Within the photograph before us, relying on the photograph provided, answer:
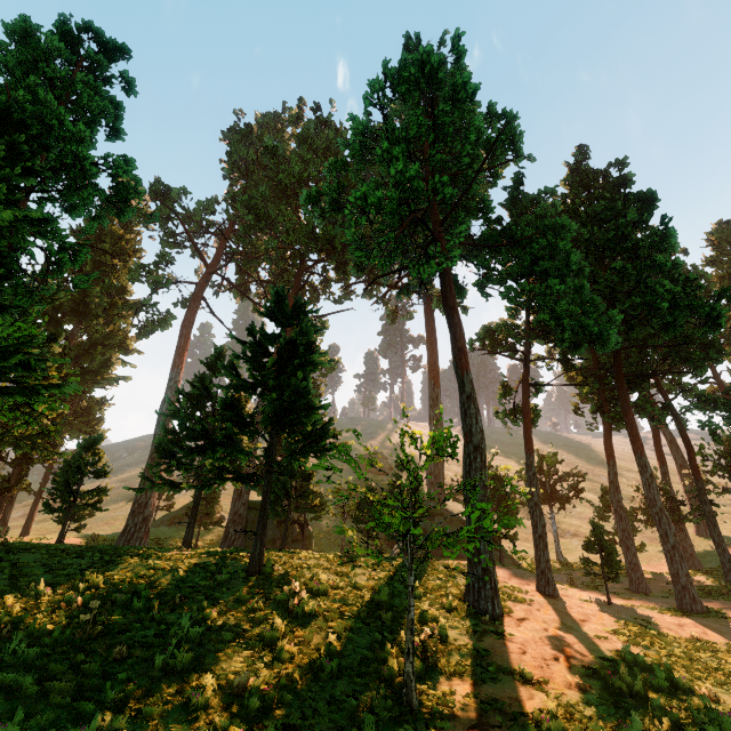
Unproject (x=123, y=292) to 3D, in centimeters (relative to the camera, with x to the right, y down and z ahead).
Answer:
(-2720, -817, 4116)

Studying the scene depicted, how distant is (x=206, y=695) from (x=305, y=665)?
87.7 inches

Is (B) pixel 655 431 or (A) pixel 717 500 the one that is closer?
(B) pixel 655 431

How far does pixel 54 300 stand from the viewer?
85.3ft

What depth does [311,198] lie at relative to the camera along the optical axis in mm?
20719

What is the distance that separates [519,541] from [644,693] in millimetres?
31991

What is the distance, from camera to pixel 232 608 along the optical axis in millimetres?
9930

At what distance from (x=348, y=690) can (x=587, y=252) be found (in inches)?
1095

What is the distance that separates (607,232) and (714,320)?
802 centimetres

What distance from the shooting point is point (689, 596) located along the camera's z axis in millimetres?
17625

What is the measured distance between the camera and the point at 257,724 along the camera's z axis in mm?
5855

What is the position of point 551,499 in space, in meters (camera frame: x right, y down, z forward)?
(17.11, 12.37, 33.69)

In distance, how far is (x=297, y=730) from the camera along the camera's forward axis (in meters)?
5.92

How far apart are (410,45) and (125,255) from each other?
3763cm

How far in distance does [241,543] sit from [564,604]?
20220 millimetres

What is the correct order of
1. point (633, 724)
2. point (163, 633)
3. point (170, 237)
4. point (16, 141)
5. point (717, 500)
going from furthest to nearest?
point (717, 500) > point (170, 237) > point (16, 141) > point (163, 633) > point (633, 724)

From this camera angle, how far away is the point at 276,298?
53.4ft

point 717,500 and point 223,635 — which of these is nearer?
point 223,635

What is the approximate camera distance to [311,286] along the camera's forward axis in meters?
42.9

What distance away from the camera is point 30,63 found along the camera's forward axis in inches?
625

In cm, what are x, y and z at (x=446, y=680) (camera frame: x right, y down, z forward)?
(178, 696, 809)

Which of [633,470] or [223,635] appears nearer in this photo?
[223,635]

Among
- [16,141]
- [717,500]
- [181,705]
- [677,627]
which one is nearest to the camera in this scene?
[181,705]
